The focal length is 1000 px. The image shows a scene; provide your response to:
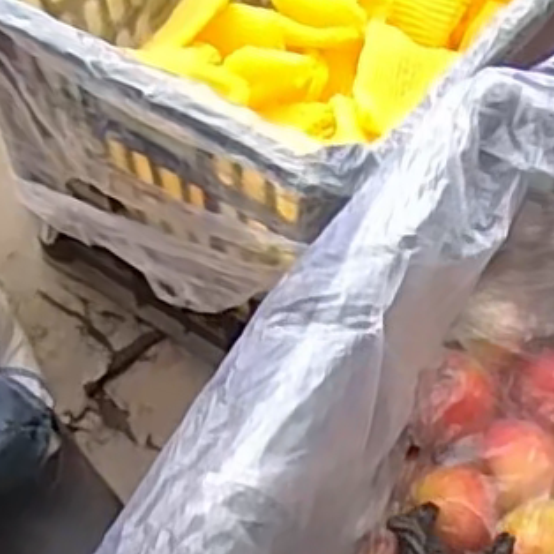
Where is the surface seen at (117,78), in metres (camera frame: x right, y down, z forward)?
(-0.096, -0.120, 0.613)

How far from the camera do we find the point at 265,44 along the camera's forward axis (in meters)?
0.818

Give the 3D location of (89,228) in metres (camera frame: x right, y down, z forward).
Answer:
(-0.143, -0.037, 0.774)

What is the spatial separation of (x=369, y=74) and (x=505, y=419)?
0.309 meters

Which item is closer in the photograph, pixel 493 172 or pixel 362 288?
pixel 362 288

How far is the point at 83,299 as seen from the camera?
889 mm

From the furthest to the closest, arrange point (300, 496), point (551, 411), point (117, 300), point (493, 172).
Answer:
point (117, 300)
point (551, 411)
point (493, 172)
point (300, 496)

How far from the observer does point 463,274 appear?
56.0cm

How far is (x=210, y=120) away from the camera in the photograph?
0.590m

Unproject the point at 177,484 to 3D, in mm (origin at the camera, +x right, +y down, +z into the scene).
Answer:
(-44, 92, 446)

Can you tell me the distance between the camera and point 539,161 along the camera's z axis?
1.879 ft

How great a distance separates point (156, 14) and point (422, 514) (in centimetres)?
48.9

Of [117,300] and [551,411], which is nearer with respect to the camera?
[551,411]

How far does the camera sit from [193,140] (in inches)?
24.01

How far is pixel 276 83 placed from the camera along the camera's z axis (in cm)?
79.0

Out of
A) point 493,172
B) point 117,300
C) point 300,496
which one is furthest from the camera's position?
point 117,300

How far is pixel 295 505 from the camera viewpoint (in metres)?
0.461

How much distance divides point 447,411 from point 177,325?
310 millimetres

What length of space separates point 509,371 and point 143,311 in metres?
0.340

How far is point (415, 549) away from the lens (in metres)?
0.548

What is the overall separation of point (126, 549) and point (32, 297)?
49.4 cm

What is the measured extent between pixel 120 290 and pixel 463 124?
416mm
